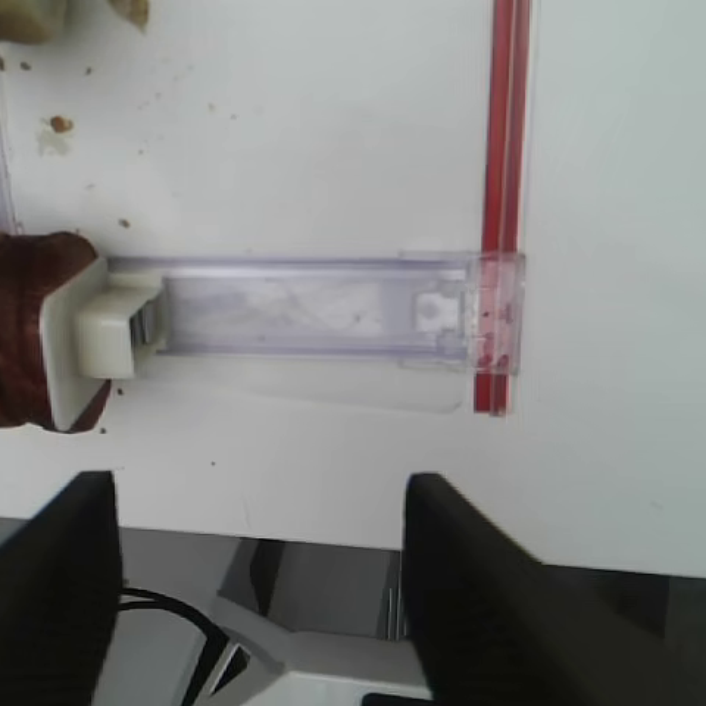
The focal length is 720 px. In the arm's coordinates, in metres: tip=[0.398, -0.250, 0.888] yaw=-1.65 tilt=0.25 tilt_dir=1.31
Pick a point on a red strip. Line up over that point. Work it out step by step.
Red strip: pixel (496, 180)
Going straight down, the gripper lands at: (351, 311)
Gap right in the image ≈ 0.041 m
Gap up in the image ≈ 0.043 m
Image right, in the arm's axes = (cos(yaw), sin(yaw)) = (cos(-1.65), sin(-1.65)) = (-0.079, -0.997)
Image up, in the arm's axes = (-sin(yaw), cos(yaw)) = (0.997, -0.079)
Move = gap right × image right + gap up × image up = 0.041 × (-0.079, -0.997) + 0.043 × (0.997, -0.079) = (0.040, -0.044) m
Target = tip + move = (0.398, -0.250) + (0.040, -0.044) = (0.438, -0.294) m
Length of the move = √(0.040² + (-0.044)²) = 0.059 m
Lined up to begin with (within 0.02 m)? 0.059 ≥ 0.02, so no
